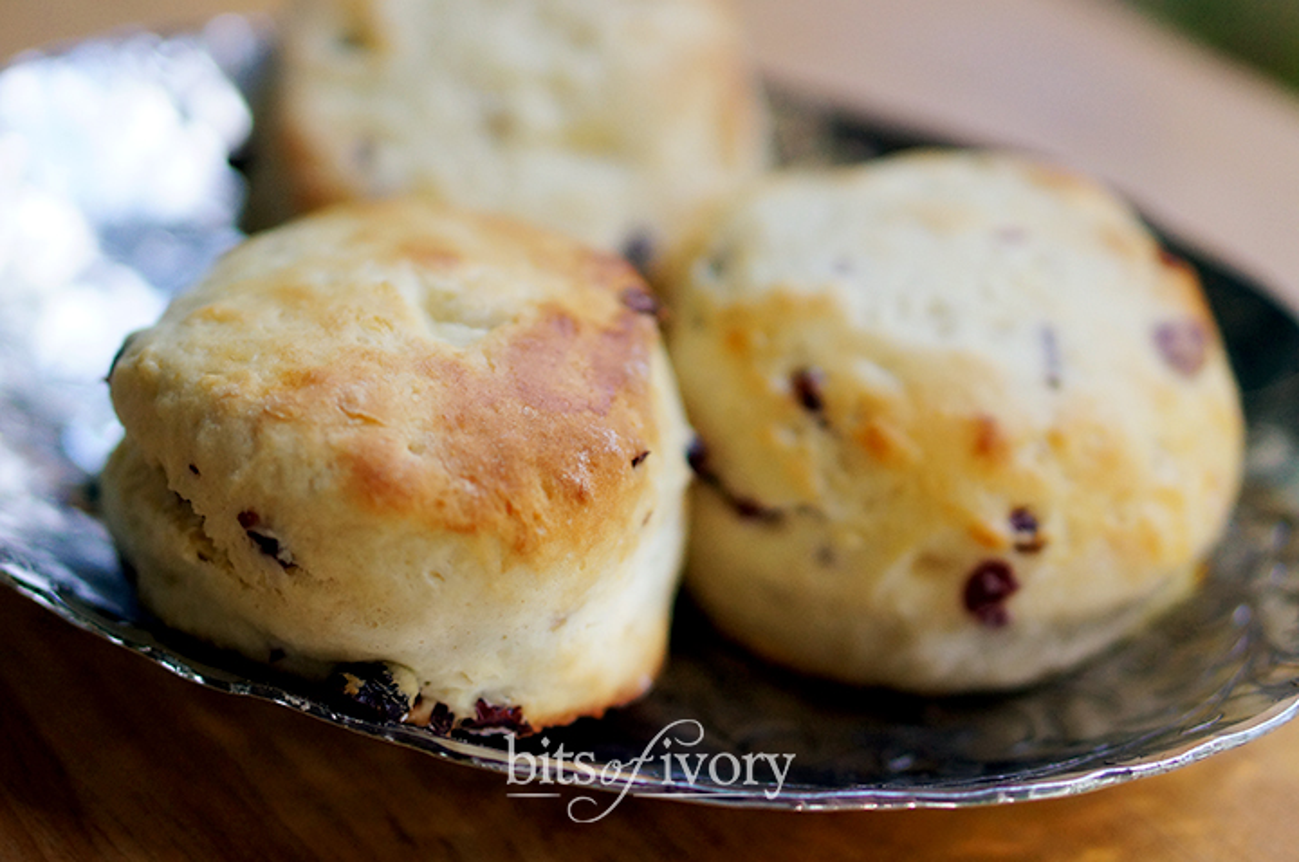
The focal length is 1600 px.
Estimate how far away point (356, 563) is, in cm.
15.7
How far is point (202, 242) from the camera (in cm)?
23.3
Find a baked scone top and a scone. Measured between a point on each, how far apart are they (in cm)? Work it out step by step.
Baked scone top: pixel (948, 417), depth ≈ 19.2 cm
Scone: pixel (412, 460), depth ≈ 15.8 cm
Gap across the image ≈ 6.0 cm
Depth gap = 19.2 - 15.8 = 3.4 cm
Distance = √(gap across the image² + depth gap²) = √(6.0² + 3.4²) = 6.9 cm
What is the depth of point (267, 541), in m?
0.16
